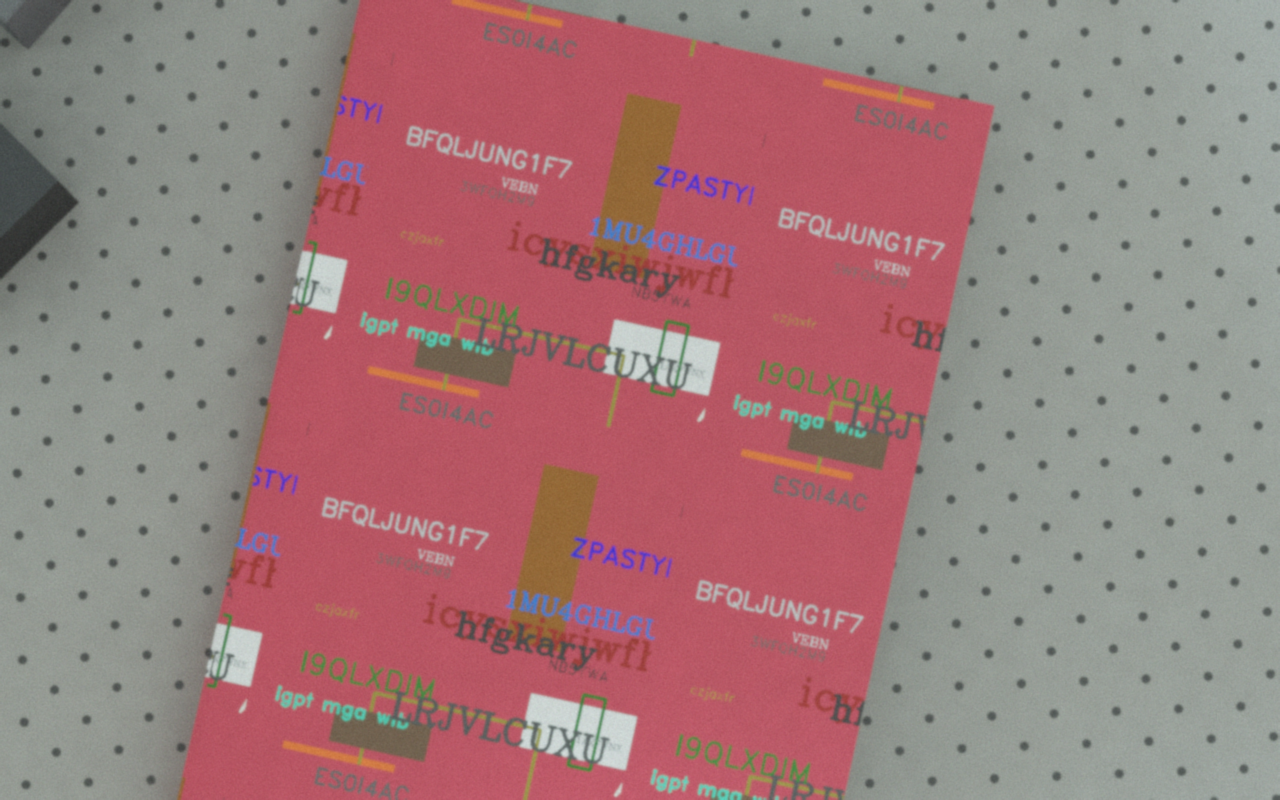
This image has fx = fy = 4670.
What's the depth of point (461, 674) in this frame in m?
I'd say 1.18 metres.

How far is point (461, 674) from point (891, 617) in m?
That's roughly 0.11 metres.

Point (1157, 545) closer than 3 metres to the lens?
yes

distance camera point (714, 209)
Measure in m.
The camera is 1.19 metres from point (714, 209).

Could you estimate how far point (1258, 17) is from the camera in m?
The depth is 1.22 metres.

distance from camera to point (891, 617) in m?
I'd estimate 1.21 metres.

